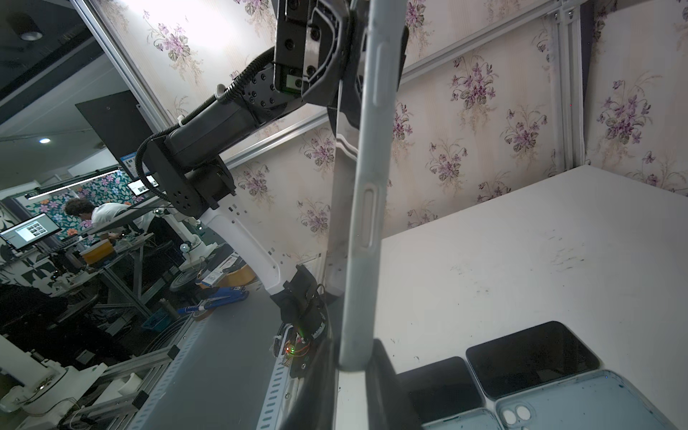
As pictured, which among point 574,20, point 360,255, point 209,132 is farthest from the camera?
point 574,20

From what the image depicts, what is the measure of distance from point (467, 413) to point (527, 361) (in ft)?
0.36

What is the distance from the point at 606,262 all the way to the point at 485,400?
12.38 inches

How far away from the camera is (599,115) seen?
0.61 metres

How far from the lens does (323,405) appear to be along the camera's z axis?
0.203 ft

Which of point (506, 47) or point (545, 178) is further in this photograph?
point (545, 178)

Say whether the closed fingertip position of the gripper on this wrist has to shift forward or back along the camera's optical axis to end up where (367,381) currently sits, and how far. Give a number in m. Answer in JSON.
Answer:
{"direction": "back", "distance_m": 0.019}

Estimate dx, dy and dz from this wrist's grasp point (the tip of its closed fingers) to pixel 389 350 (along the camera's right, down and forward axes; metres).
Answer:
(0.076, 0.185, 0.347)

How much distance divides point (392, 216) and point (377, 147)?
0.74 meters

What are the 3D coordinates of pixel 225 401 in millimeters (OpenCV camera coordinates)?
(-251, 362, 493)

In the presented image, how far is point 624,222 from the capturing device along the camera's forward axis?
1.512 ft

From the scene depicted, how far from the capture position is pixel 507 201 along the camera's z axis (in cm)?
66.2

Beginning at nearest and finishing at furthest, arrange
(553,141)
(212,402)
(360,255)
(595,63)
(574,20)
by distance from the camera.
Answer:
1. (360,255)
2. (212,402)
3. (574,20)
4. (595,63)
5. (553,141)

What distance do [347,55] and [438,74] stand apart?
622 millimetres

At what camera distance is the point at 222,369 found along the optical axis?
574mm

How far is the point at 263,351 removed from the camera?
56.7 centimetres

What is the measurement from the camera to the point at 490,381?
0.34 metres

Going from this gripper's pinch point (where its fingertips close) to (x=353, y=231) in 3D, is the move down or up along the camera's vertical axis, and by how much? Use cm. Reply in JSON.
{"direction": "up", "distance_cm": 4.5}

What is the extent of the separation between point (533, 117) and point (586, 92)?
127mm

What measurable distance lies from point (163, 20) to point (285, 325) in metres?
0.77

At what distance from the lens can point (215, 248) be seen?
126.4cm

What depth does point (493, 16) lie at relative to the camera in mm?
584

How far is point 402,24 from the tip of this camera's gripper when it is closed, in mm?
108

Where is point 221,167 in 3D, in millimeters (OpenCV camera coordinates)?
(-235, -78, 448)

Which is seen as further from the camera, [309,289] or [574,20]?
[574,20]

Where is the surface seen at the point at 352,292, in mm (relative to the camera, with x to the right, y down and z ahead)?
(1, 23, 74)

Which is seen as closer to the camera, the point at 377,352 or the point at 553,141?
the point at 377,352
